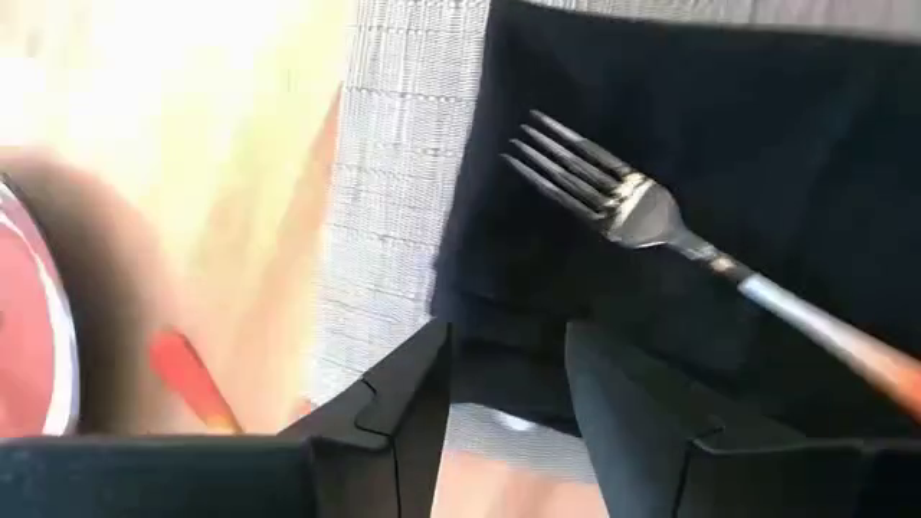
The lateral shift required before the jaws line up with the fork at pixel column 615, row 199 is 1.3 in right.
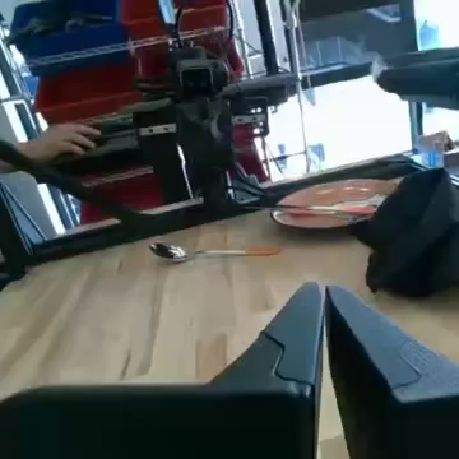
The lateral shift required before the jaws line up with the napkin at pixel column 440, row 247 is 5.5 in right.
